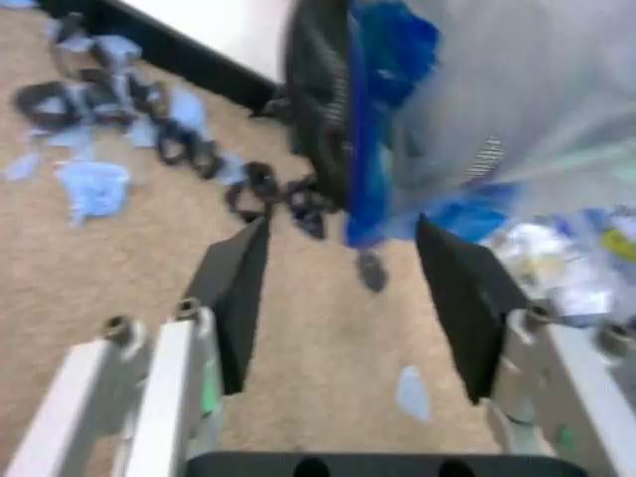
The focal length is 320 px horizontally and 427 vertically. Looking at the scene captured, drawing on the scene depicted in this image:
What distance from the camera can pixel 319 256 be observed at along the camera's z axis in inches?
17.72

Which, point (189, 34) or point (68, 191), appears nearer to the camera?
point (68, 191)

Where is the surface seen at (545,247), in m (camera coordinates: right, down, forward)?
(0.485, 0.007, 0.679)

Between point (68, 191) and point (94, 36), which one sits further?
point (94, 36)

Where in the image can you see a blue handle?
(383, 110)

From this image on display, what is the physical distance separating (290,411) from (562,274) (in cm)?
62.5

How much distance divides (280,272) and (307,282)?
3.8 cm

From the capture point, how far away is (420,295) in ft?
1.738

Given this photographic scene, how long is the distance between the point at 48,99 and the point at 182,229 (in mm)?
173

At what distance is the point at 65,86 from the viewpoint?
1.170 ft

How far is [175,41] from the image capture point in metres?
0.438

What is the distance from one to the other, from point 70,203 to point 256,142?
0.241 meters

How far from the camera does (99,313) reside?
286mm

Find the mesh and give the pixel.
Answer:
[316,99]

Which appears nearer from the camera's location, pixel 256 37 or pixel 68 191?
pixel 68 191

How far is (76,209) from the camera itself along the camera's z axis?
0.311m

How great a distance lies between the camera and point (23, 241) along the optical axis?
279 millimetres

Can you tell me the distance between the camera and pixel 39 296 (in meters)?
0.269

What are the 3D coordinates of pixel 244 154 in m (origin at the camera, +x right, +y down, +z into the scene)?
(-0.100, -0.094, 0.457)
